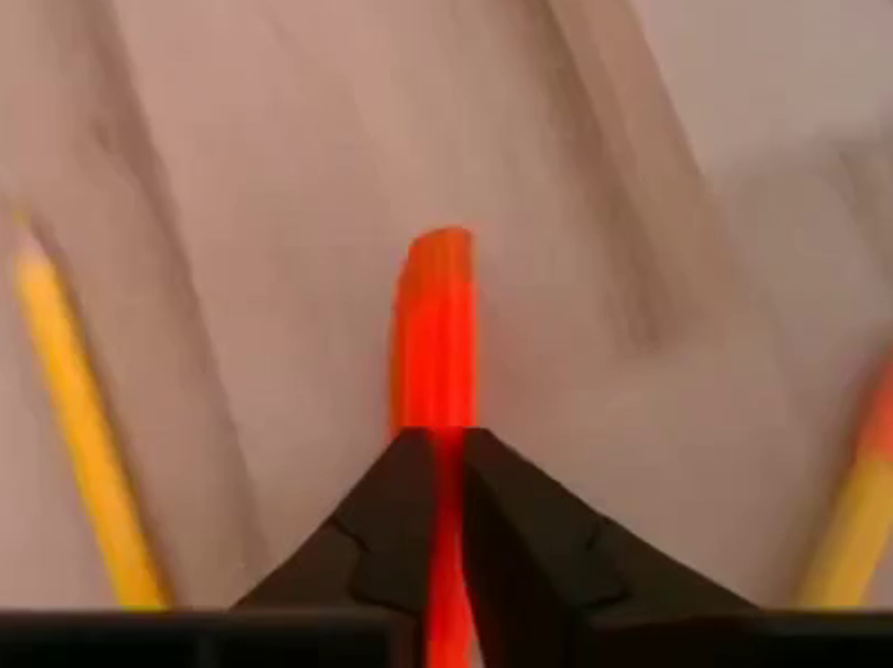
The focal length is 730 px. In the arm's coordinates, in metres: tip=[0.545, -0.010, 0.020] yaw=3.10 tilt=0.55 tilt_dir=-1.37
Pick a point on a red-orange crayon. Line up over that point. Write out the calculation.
Red-orange crayon: pixel (434, 330)
Where the gripper would land: (461, 454)
Offset right in the picture ≈ -0.004 m
Offset up in the picture ≈ 0.021 m
Picture right, in the arm's axes = (cos(yaw), sin(yaw)) = (cos(3.10), sin(3.10)) = (-0.999, 0.042)
Picture up, in the arm's axes = (-sin(yaw), cos(yaw)) = (-0.042, -0.999)
Move = offset right × picture right + offset up × picture up = -0.004 × (-0.999, 0.042) + 0.021 × (-0.042, -0.999) = (0.003, -0.021) m
Target = tip + move = (0.545, -0.010) + (0.003, -0.021) = (0.548, -0.031) m
Length of the move = √(0.003² + (-0.021)²) = 0.021 m
Already lined up (within 0.02 m)? 0.021 ≥ 0.02, so no
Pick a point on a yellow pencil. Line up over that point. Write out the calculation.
Yellow pencil: pixel (88, 429)
Where the gripper would land: (461, 454)
Offset right in the picture ≈ -0.067 m
Offset up in the picture ≈ 0.004 m
Picture right, in the arm's axes = (cos(yaw), sin(yaw)) = (cos(3.10), sin(3.10)) = (-0.999, 0.042)
Picture up, in the arm's axes = (-sin(yaw), cos(yaw)) = (-0.042, -0.999)
Move = offset right × picture right + offset up × picture up = -0.067 × (-0.999, 0.042) + 0.004 × (-0.042, -0.999) = (0.067, -0.007) m
Target = tip + move = (0.545, -0.010) + (0.067, -0.007) = (0.612, -0.017) m
Length of the move = √(0.067² + (-0.007)²) = 0.067 m
Already lined up (within 0.02 m)? 0.067 ≥ 0.02, so no
